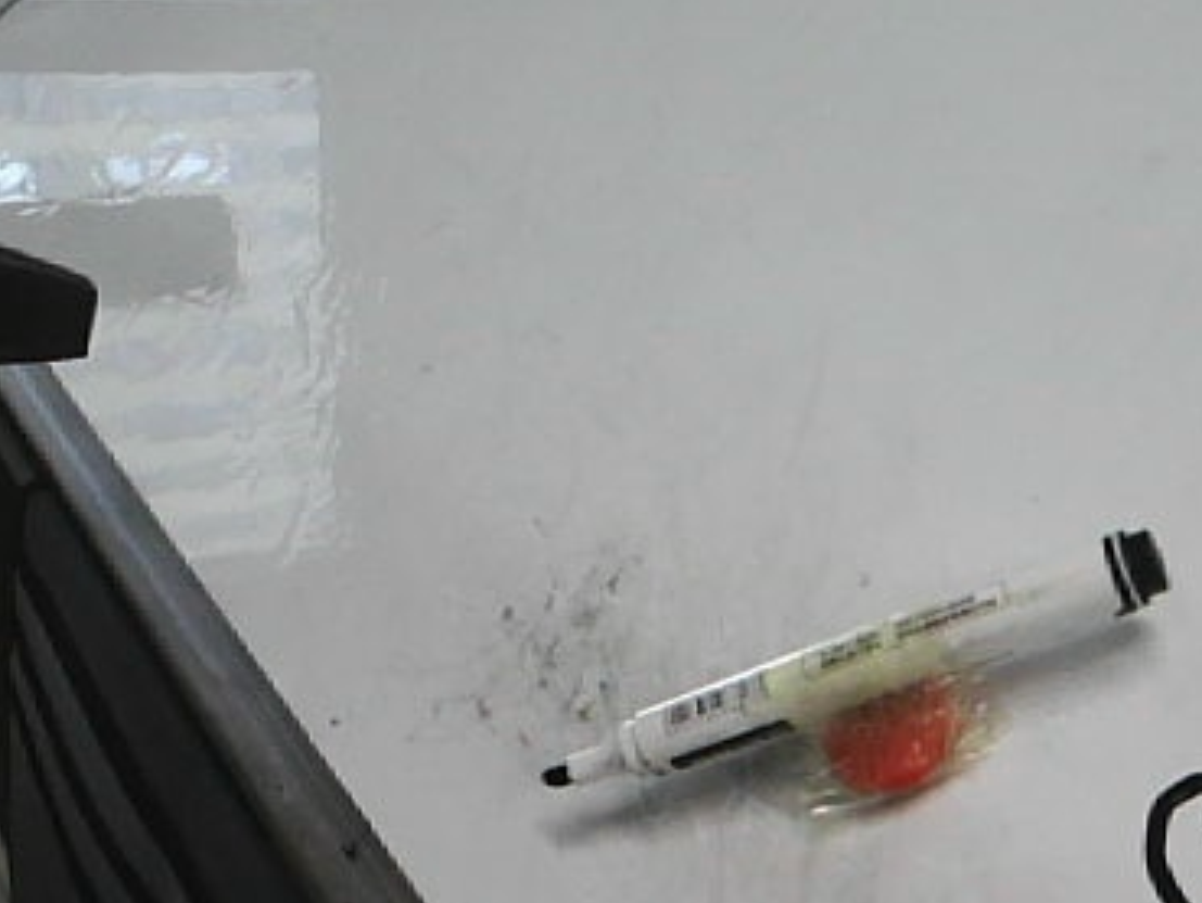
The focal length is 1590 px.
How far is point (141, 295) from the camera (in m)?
0.59
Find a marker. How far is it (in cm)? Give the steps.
Pixel: (1053, 604)
Edge pixels: (555, 786), (1160, 562)
Apparent span = √((1160 - 555)² + (786 - 562)²) = 645 px
Real span ≈ 13.6 cm
Depth = focal length · real span / apparent span = 1590 · 13.6 / 645 = 33.5 cm
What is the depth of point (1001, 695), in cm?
32.3
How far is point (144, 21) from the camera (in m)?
0.72
